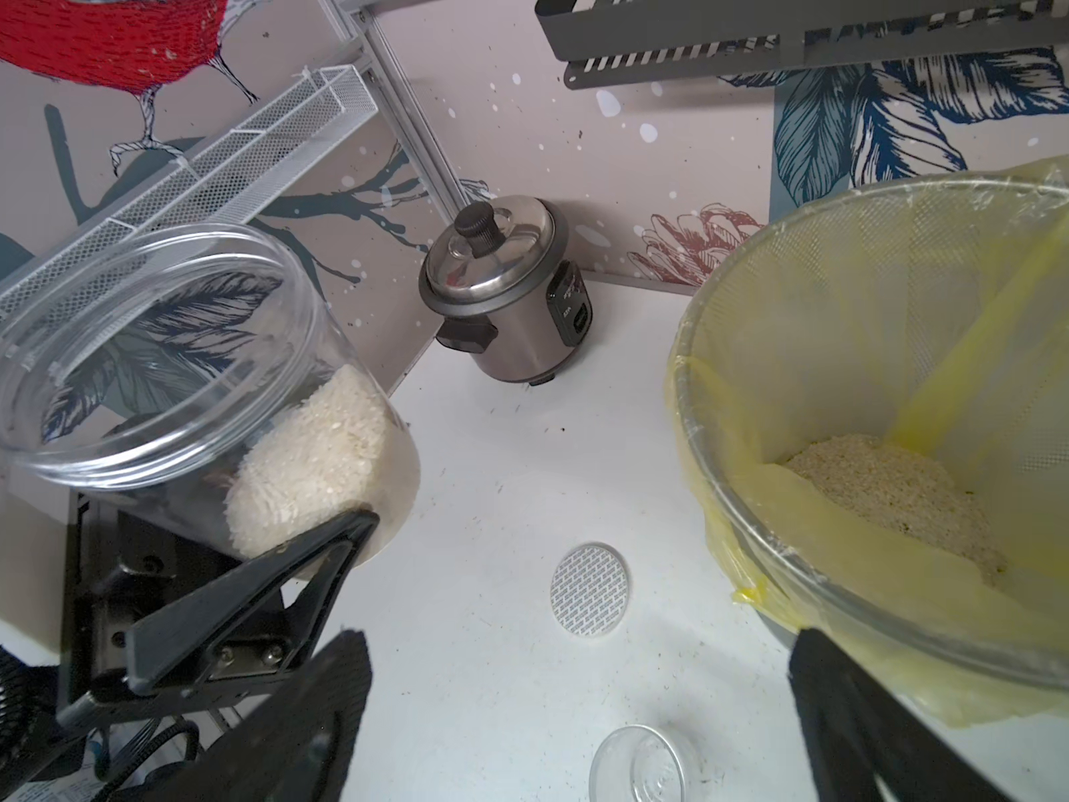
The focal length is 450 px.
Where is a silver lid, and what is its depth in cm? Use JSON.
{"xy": [465, 277], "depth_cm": 53.5}
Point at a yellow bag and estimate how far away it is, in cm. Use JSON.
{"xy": [981, 319], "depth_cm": 30.4}
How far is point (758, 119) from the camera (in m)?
0.502
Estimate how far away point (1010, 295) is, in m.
0.285
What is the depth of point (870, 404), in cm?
40.5
